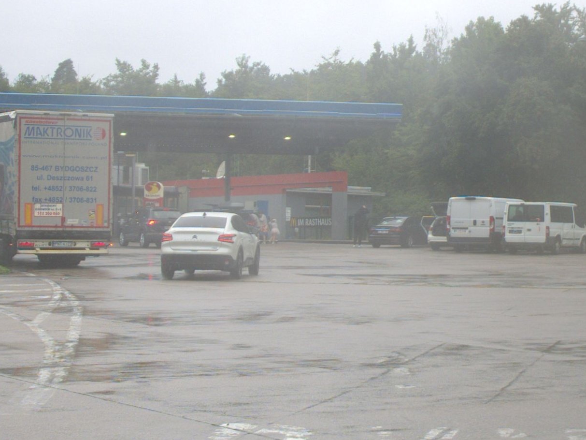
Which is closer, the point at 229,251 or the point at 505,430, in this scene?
the point at 505,430

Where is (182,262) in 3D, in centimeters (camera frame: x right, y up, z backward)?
(-239, -93, -3612)

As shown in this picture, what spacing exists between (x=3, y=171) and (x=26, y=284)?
4.70 metres

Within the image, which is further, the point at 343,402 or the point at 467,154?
the point at 467,154

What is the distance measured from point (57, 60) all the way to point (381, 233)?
31643 mm

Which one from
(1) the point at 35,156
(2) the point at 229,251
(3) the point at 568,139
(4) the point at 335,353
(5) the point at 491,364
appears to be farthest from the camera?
(3) the point at 568,139

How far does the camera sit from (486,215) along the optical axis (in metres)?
64.1

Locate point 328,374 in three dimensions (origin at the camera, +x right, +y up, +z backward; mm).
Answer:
(319, -1392, -14957)

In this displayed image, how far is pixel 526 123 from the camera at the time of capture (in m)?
71.4

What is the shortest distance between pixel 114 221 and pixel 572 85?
33645mm

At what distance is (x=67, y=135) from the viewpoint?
42.3 metres

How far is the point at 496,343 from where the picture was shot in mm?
18870

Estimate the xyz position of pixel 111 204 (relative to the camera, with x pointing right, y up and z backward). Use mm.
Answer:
(-4655, 383, -42662)

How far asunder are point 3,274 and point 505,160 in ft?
134

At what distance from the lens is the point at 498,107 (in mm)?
73710

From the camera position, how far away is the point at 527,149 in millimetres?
72378

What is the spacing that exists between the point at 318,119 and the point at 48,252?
37708mm

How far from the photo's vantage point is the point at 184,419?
11483mm

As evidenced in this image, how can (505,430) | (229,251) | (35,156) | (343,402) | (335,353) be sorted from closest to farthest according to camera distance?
(505,430) < (343,402) < (335,353) < (229,251) < (35,156)

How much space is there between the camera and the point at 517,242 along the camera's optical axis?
210ft

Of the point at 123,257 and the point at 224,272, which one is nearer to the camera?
the point at 224,272

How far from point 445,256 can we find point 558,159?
6895 millimetres

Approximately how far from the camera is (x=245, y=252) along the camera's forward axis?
36.3 meters
